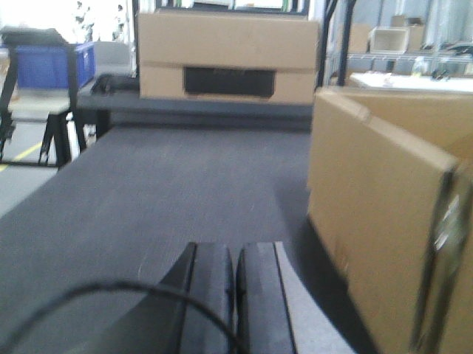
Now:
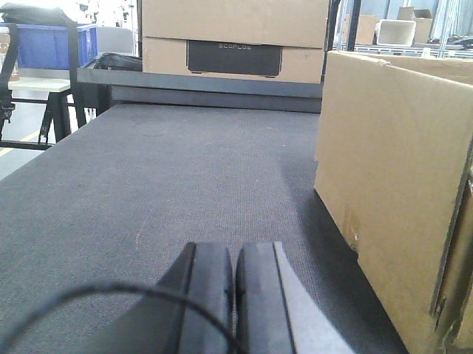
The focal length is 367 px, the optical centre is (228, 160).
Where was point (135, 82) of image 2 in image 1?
[134, 106]
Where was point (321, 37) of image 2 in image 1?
[312, 59]
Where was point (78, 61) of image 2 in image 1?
[77, 82]
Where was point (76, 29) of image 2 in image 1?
[74, 52]
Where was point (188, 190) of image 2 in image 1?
[187, 219]
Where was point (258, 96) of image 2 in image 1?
[253, 116]
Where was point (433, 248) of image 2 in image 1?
[411, 290]
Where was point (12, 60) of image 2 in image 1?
[13, 83]
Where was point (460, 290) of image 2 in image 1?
[434, 330]
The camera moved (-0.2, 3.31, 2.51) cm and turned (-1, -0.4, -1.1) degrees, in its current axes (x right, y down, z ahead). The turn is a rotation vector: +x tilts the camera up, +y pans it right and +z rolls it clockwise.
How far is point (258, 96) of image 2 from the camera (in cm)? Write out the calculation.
Same point in image 1: (253, 116)
Lens distortion: small
Corrected for the turn = (253, 116) rotated by (1, 0.4, 1.1) degrees = (257, 110)
Parallax in y = 110 - 96 = 14 px
Pixels from centre = 110 - 160 = -50 px
Depth = (focal length * move down - pixels from centre * move ahead) / parallax = (367 * 3.31 - (-50) * 2.51) / 14 = (1214.77 - (-125.5)) / 14 = 1340.27 / 14 = 95.7 cm
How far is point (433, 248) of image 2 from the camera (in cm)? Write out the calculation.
Same point in image 1: (411, 290)
Lens distortion: small
Corrected for the turn = (411, 290) rotated by (1, 0.4, 1.1) degrees = (411, 287)
Parallax in y = 287 - 248 = 39 px
Pixels from centre = 287 - 160 = 127 px
Depth = (focal length * move down - pixels from centre * move ahead) / parallax = (367 * 3.31 - 127 * 2.51) / 39 = (1214.77 - 318.77) / 39 = 896 / 39 = 23.0 cm
